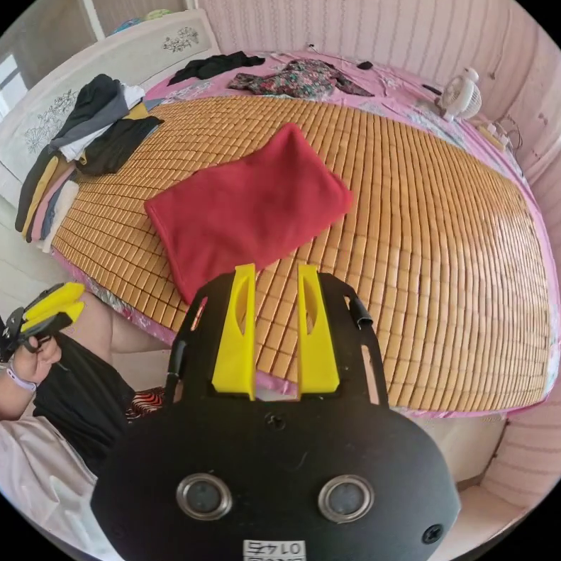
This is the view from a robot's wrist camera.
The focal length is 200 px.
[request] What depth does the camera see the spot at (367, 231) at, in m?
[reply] 0.388 metres
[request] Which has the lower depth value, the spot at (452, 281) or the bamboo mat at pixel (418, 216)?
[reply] The spot at (452, 281)
